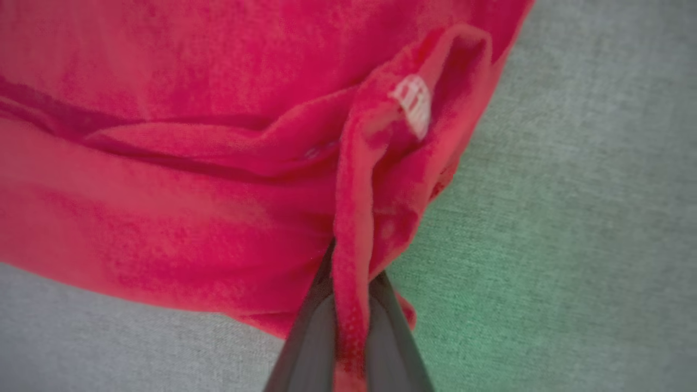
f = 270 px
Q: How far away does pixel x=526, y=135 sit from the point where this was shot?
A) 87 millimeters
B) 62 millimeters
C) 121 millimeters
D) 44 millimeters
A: A
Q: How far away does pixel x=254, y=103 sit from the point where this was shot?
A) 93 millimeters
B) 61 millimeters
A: A
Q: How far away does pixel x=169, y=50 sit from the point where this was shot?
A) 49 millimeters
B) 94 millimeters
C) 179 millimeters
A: B
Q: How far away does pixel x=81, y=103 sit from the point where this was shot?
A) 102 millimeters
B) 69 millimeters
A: A
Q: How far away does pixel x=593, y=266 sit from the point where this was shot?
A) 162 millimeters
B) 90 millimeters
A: B
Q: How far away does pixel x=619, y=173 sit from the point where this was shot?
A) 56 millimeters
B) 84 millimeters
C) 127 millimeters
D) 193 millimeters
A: B
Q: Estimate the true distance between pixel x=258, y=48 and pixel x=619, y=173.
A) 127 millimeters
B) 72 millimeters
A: A
